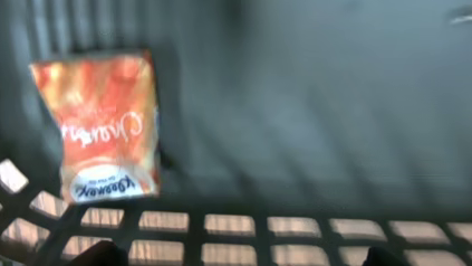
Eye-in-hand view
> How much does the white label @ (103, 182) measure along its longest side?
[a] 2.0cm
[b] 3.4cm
b
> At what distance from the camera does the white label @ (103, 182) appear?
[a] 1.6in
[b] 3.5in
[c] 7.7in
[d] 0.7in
c
